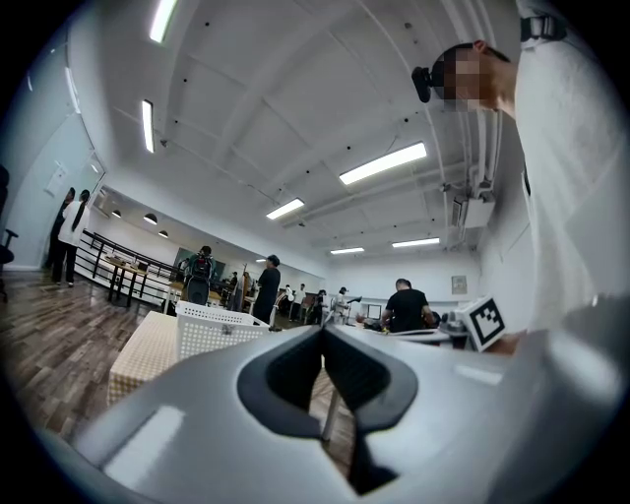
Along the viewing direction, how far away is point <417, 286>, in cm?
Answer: about 410.1 cm
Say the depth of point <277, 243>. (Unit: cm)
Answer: about 478.7 cm
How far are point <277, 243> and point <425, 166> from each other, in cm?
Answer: about 442.1 cm
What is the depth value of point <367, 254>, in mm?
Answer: about 5229 mm
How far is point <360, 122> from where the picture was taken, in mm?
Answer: about 1803 mm
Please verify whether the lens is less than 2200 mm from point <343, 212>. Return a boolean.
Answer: false
